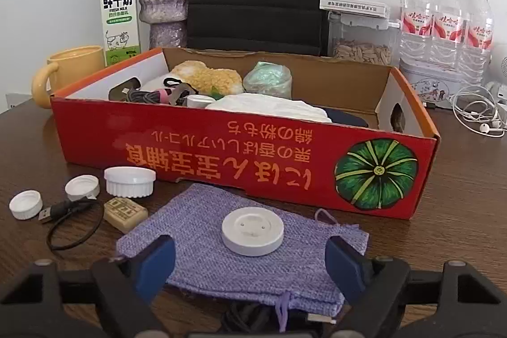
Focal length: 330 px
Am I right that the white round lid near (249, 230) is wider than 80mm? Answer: No
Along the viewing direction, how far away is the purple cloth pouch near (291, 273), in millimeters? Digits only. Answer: 175
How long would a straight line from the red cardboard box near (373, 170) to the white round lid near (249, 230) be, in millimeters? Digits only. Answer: 95
